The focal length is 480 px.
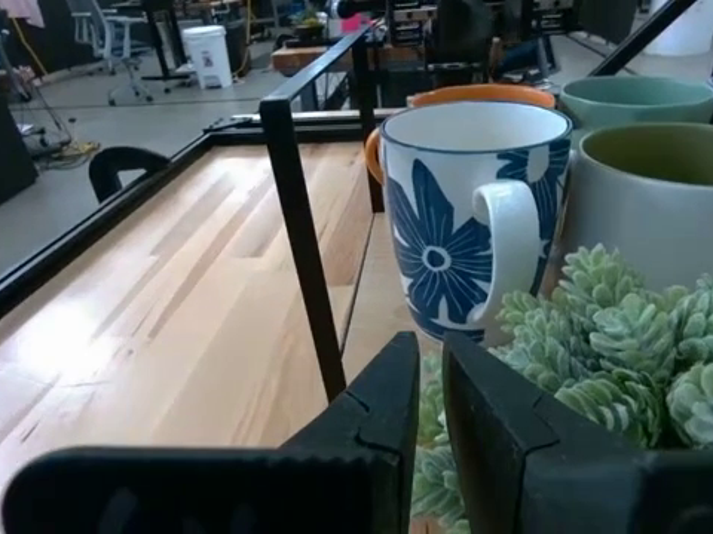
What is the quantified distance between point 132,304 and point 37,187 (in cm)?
363.4

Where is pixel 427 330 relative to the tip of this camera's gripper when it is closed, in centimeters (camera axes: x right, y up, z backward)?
(1.9, -1.3, -14.3)

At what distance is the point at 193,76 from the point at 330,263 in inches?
236.12

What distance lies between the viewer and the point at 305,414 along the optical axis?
277mm

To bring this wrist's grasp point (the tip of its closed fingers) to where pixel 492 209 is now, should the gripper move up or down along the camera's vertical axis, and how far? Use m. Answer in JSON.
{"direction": "up", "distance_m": 0.040}

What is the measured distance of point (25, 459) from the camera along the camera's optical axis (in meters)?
0.272

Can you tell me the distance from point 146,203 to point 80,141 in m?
4.097

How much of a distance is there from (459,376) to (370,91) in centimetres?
30.5

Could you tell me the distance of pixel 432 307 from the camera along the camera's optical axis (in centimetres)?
23.5

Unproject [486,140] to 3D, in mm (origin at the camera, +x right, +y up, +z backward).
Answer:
(69, 67, -251)

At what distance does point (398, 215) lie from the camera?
0.221 metres

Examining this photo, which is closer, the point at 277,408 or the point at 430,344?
the point at 430,344

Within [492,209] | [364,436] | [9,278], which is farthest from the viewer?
[9,278]

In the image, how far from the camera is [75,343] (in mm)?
359

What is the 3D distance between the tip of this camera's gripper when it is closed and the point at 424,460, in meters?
0.033

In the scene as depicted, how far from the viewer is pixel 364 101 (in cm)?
35.4

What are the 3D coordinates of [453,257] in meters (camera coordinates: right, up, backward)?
(0.043, 0.004, -0.209)

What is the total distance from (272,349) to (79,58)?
659.4 cm

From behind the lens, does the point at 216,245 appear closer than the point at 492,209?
No

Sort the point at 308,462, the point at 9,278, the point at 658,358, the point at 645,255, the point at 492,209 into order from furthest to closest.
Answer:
the point at 9,278
the point at 645,255
the point at 492,209
the point at 658,358
the point at 308,462

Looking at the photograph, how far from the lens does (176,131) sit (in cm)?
409.2

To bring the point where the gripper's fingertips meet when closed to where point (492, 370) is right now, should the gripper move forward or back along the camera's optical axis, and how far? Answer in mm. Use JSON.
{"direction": "back", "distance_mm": 26}

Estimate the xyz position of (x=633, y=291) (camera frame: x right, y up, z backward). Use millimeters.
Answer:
(81, -7, -135)

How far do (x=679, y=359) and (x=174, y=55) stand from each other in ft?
21.290

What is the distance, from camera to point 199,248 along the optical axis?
0.470 m

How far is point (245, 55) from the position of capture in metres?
5.731

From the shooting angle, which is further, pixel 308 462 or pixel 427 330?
pixel 427 330
